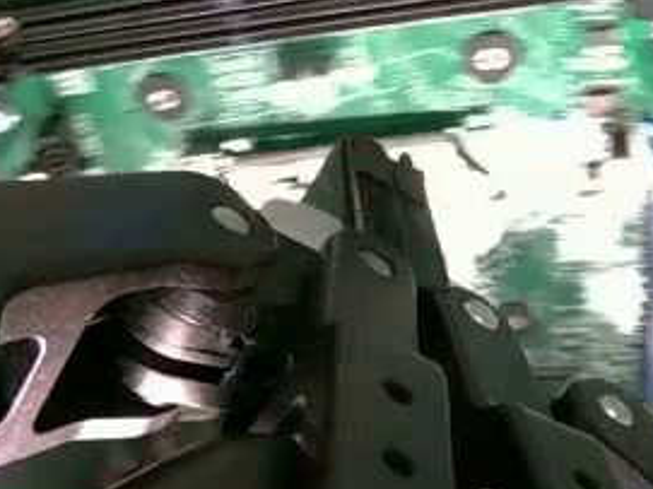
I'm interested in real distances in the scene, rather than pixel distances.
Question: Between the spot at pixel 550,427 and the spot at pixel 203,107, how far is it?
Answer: 14.1 cm

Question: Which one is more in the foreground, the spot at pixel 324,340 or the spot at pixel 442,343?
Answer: the spot at pixel 324,340

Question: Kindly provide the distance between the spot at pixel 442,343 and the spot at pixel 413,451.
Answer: 4.0 cm

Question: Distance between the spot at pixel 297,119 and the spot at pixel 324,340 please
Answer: 12.5 cm

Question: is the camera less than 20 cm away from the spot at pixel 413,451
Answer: yes

